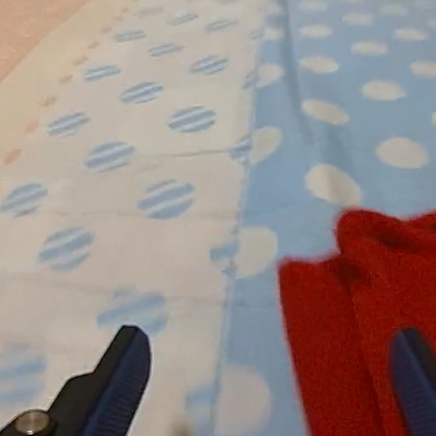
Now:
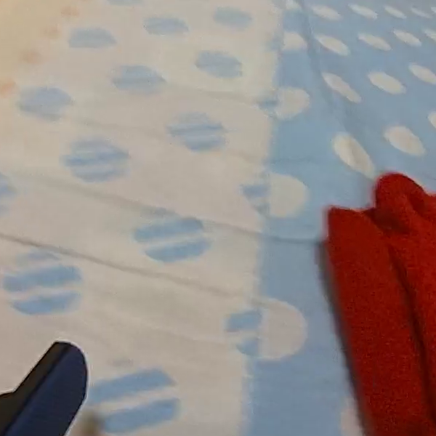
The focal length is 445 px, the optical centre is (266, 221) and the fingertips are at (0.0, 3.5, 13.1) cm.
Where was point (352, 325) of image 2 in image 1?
[312, 389]
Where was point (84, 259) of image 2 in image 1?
[54, 349]
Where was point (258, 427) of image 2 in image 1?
out of view
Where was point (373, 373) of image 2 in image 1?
out of view
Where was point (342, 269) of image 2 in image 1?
[300, 328]
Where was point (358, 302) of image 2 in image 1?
[319, 362]
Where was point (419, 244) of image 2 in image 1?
[392, 284]
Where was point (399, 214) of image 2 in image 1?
[359, 256]
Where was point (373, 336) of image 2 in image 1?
[337, 399]
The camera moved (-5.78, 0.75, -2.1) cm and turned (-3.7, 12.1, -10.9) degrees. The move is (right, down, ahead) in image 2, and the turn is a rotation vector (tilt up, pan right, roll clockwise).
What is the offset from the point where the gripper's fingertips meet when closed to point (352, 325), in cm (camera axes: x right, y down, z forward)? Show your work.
In image 1: (312, 389)
Lens distortion: large, but it mostly cancels out here
Without the rotation = (312, 389) rotated by (3.7, -12.1, 10.9) degrees = (189, 355)
Parallax in x = 189 − 352 = -163 px
Pixels from centre = 189 − 266 = -77 px
Depth = (focal length × move right − pixels from centre × move ahead) / parallax = (445 × (-5.78) − (-77) × (-2.1)) / (-163) = (-2572.1 − 161.7) / (-163) = -2733.8 / (-163) = 16.8 cm
Right of the camera = (x − centre x) × depth / focal length = (352 − 266) × 16.8 / 445 = 3.2 cm
Down from the camera = (y − centre y) × depth / focal length = (325 − 221) × 16.8 / 445 = 3.9 cm
From the fingertips = (right, down, depth) − fingertips = (3.2, 3.9, 16.8) − (0.0, 3.5, 13.1) = (3.2, 0.4, 3.7) cm
Between the fingers? no
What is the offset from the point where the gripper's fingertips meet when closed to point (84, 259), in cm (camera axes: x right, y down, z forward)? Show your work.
In image 1: (54, 349)
Lens distortion: too large to triangulate
Depth by eye ≈ 16.5 cm
Right of the camera ≈ -7.2 cm
Down from the camera ≈ 1.5 cm
From the fingertips = (right, down, depth) − fingertips = (-7.2, 1.5, 16.5) − (0.0, 3.5, 13.1) = (-7.2, -2.0, 3.4) cm
Between the fingers? no
